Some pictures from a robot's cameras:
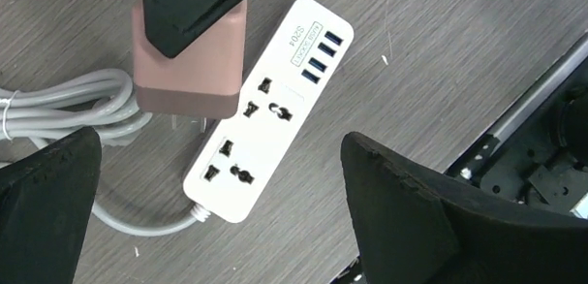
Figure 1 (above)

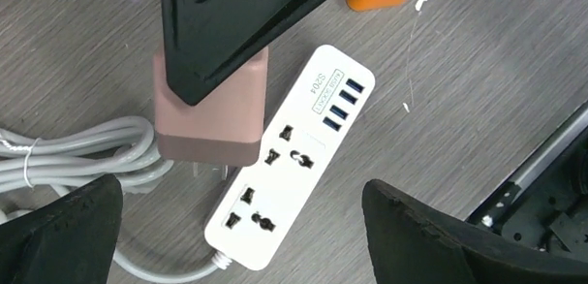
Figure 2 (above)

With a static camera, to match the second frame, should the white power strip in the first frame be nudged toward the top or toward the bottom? toward the bottom
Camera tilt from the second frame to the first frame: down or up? down
